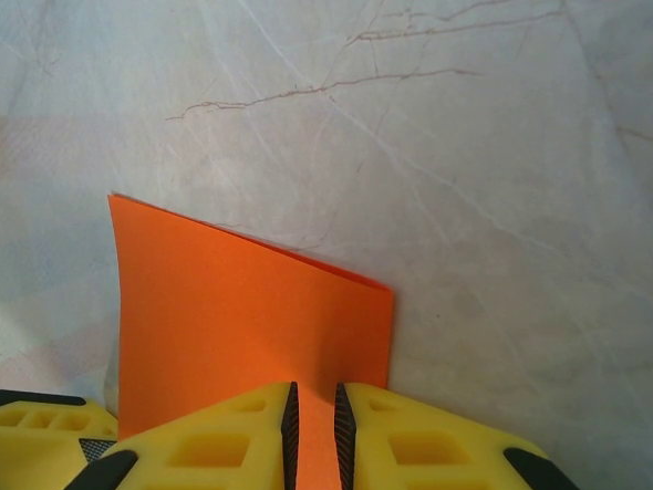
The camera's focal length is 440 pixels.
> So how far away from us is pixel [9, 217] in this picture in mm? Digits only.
186
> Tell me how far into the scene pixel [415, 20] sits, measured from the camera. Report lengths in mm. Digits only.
63
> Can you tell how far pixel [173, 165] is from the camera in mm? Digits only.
106
